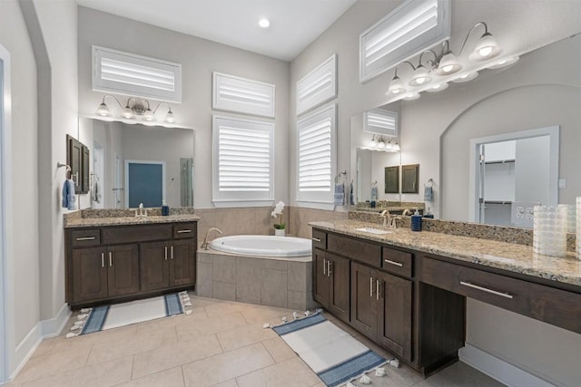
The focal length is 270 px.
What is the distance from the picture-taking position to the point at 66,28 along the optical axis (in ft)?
8.96

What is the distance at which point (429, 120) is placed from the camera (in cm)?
233

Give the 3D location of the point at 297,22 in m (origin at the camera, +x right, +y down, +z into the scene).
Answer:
(0.09, -2.20, 3.44)

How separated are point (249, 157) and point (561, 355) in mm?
3757

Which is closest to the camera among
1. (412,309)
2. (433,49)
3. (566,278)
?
(566,278)

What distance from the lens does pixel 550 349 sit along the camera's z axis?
5.24 ft

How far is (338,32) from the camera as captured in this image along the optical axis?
340 cm

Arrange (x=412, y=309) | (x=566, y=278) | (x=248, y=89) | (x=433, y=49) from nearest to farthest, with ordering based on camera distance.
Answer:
(x=566, y=278) < (x=412, y=309) < (x=433, y=49) < (x=248, y=89)

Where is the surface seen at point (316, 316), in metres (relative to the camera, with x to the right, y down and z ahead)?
(0.26, 1.24, 2.70)

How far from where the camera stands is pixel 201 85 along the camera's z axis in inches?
151

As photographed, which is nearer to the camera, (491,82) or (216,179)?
(491,82)

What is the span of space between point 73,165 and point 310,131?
285 cm

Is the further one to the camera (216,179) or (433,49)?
(216,179)

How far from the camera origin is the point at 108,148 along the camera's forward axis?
3396 mm

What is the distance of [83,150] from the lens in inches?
122

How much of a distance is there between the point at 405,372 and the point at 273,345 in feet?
3.27

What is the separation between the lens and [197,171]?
3.83 meters

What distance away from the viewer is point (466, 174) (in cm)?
204

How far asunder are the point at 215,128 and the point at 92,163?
1591 mm

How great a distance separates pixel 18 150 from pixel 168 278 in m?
1.88

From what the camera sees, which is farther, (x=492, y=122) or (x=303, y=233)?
(x=303, y=233)

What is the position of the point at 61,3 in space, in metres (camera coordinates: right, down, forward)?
(-2.16, -1.80, 2.53)

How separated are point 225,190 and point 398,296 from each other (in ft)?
9.36
